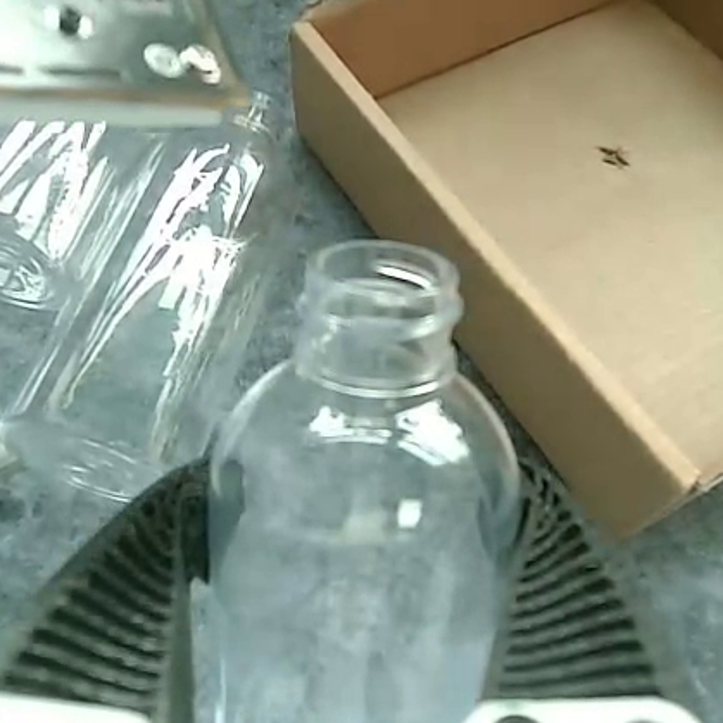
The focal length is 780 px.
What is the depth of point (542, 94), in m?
0.258
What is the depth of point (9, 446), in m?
0.189
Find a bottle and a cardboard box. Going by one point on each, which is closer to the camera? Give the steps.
Bottle: at (364, 480), depth ≈ 10.6 cm
Cardboard box: at (618, 109), depth ≈ 25.7 cm
Depths: 10.6 < 25.7
Closer: bottle
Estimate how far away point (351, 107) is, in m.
0.199
